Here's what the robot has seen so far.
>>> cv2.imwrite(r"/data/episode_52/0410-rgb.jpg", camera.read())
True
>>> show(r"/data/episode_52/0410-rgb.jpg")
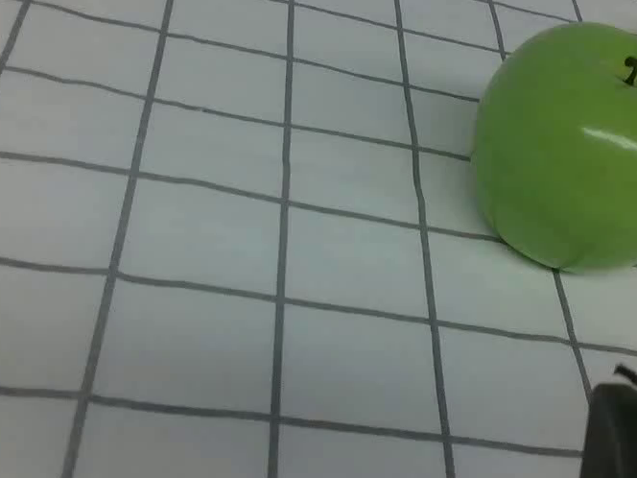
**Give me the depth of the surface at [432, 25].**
368 mm

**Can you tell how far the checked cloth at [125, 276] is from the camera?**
239 mm

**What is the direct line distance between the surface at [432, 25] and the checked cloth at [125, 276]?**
193 mm

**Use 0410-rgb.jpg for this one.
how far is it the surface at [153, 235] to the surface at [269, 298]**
38 mm

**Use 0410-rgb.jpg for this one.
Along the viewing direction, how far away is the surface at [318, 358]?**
237 mm

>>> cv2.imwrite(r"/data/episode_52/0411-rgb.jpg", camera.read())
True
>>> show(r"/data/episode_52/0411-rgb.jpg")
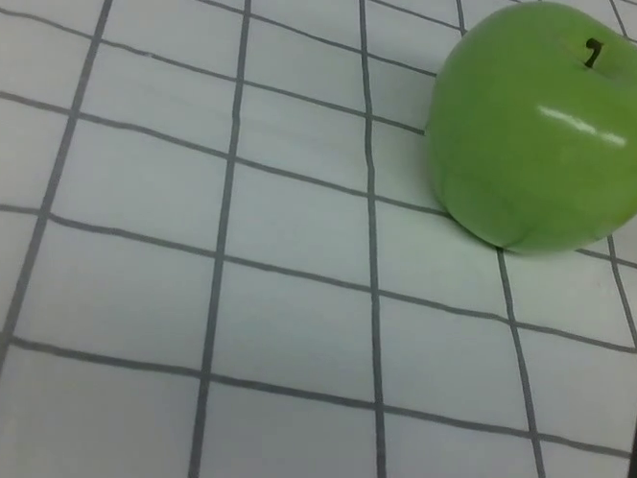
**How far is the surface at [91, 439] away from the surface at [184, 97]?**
121 mm

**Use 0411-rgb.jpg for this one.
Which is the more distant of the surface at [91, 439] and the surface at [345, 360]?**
The surface at [345, 360]

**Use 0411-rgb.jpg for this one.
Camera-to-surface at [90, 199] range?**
238 mm

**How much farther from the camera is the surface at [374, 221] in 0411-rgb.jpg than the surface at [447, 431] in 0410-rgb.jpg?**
41 mm

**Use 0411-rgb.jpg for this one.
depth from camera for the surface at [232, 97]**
285 mm

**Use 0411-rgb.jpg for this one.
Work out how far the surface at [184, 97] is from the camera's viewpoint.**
277 mm

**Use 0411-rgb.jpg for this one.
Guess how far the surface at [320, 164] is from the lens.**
281 mm

